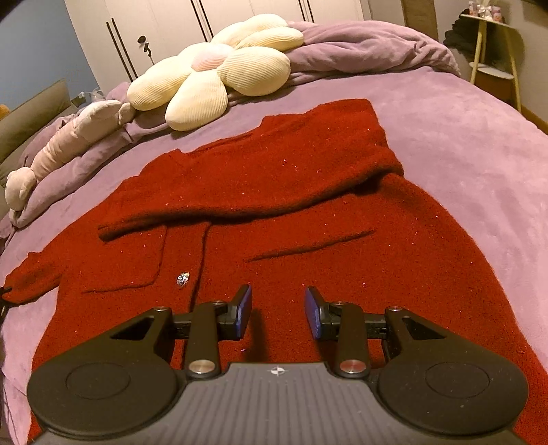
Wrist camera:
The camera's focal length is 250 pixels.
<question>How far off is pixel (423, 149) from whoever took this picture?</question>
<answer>approx. 27.2 cm</answer>
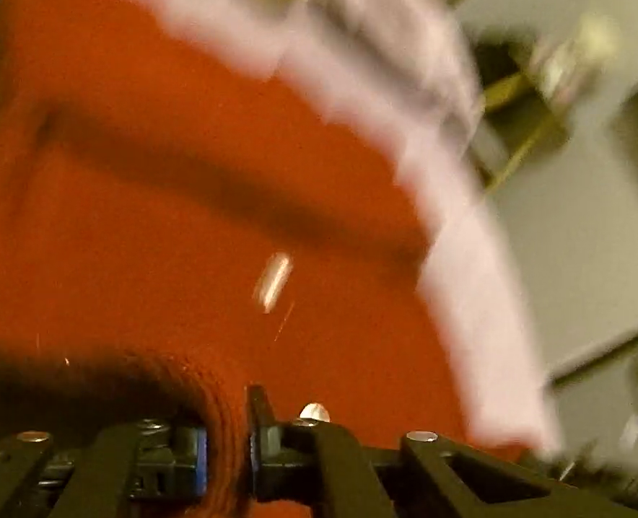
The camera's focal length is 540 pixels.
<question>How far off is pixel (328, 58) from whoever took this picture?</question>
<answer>approx. 78.3 cm</answer>
